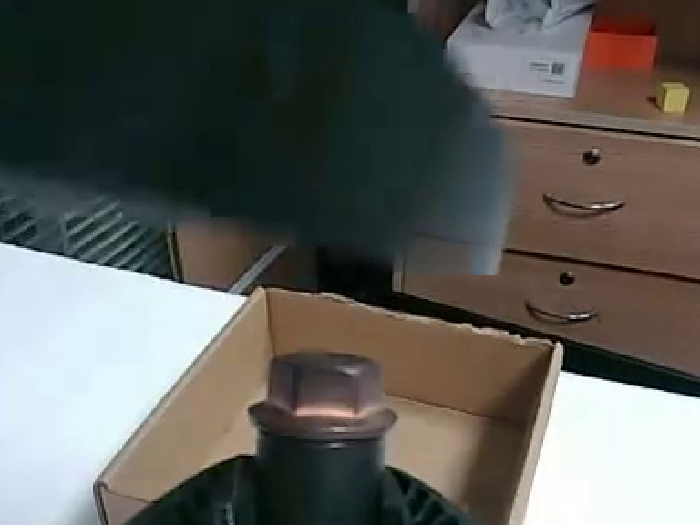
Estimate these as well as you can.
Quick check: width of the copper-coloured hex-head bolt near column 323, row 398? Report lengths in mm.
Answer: 18 mm
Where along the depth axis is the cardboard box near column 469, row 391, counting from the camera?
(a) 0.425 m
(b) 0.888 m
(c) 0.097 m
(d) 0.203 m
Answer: a
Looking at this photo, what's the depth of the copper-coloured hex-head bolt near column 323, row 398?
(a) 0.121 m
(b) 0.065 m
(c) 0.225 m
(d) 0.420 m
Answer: a
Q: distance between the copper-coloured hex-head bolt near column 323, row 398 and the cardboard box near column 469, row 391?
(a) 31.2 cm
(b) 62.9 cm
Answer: a
